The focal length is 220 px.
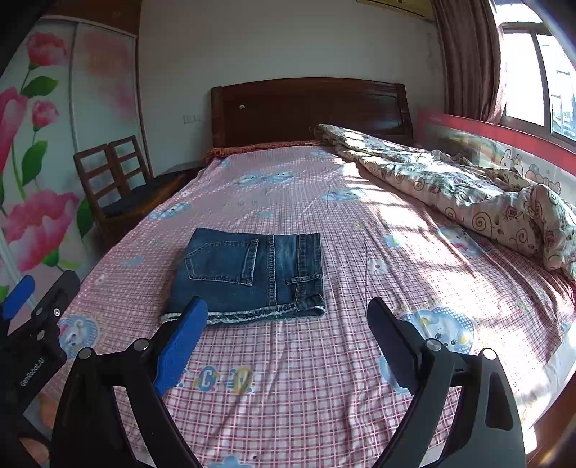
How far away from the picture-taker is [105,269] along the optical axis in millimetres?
431

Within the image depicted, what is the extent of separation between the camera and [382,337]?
0.088 meters

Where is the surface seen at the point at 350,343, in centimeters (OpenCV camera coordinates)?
(8.2, 13.6, 26.5)

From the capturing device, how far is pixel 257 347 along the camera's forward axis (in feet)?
0.890

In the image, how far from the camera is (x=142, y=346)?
62mm

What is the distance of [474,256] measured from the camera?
0.376 m

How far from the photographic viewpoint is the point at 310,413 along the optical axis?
0.189 m

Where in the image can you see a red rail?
(507, 133)

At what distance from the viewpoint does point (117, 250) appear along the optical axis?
1.676ft

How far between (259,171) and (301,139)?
32.35 inches

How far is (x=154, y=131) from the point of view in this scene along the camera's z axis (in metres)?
1.625

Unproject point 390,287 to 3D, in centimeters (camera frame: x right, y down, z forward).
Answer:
(17.5, 7.8, 34.8)

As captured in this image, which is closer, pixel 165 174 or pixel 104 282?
pixel 104 282

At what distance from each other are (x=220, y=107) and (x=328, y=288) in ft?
5.792

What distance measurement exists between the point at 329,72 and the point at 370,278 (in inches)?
73.27

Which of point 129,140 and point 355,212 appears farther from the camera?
point 129,140

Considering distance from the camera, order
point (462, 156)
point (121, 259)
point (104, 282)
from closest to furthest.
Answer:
point (104, 282), point (121, 259), point (462, 156)

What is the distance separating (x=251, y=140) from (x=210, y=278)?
1.582 meters
